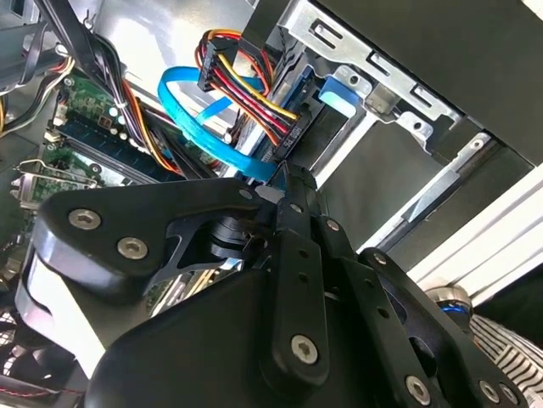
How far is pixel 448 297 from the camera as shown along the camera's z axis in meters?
0.413

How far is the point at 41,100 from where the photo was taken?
29.4cm

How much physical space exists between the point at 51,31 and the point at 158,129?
90 mm

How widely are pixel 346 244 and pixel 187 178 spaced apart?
167 millimetres

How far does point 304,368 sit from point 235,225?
2.32 inches

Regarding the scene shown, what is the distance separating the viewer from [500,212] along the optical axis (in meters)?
0.357

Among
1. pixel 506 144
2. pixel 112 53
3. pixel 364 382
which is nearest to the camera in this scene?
pixel 364 382

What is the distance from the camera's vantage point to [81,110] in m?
0.300

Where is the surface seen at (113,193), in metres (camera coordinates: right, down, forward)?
(-0.042, -0.002, 0.089)

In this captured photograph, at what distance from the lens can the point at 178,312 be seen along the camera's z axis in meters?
0.070

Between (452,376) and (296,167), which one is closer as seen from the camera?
(452,376)

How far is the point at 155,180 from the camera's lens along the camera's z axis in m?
0.303

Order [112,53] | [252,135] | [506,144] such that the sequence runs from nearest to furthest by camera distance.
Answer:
[506,144] < [252,135] < [112,53]

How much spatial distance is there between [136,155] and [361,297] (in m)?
0.270

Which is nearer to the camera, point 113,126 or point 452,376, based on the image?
point 452,376

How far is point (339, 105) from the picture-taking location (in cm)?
14.1

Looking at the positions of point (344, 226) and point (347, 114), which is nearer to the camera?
point (347, 114)

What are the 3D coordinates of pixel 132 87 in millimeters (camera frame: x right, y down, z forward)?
(-124, -102, 301)

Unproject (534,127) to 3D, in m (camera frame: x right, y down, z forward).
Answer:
(0.103, -0.029, 0.130)

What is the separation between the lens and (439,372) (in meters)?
0.090

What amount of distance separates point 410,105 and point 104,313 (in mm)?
137

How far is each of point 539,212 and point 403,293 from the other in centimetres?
34.7

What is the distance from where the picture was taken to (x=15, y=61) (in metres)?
0.211
